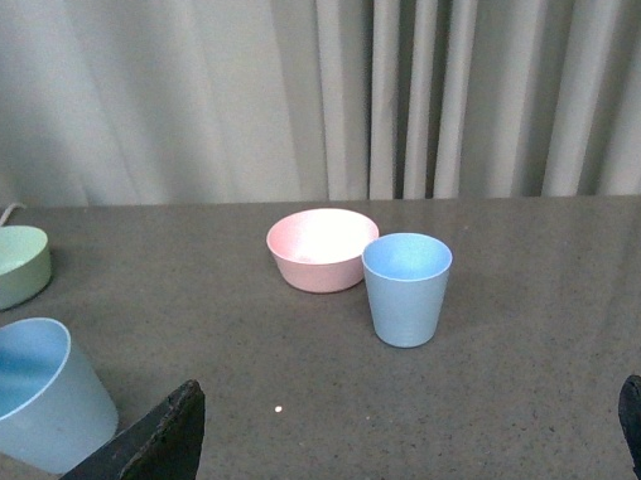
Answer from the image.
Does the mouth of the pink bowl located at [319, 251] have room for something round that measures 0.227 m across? No
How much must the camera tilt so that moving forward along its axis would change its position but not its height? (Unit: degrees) 29
